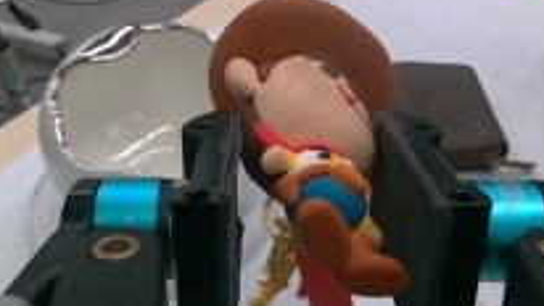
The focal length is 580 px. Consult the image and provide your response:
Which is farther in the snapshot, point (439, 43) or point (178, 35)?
point (439, 43)

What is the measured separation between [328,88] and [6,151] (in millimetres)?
403

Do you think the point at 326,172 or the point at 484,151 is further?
the point at 484,151

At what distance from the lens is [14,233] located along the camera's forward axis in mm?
366

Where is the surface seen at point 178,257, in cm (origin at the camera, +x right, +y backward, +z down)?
(-1.3, -8.2, 1.5)

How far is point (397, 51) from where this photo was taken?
1.708ft

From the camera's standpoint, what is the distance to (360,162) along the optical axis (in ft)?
0.37

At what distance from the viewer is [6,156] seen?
451 mm

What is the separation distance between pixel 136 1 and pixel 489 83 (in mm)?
1778

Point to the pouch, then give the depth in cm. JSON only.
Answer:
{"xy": [450, 106], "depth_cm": 40.7}

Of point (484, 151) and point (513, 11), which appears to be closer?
point (484, 151)

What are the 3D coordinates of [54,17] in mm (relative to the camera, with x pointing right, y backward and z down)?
(-765, -1987, -477)

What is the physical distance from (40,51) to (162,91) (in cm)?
156.6

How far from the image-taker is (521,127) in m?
0.43

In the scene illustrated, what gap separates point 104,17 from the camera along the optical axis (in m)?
1.97

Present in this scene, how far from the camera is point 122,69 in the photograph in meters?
0.34

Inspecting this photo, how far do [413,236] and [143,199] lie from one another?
4.2 centimetres

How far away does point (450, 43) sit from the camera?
0.53m
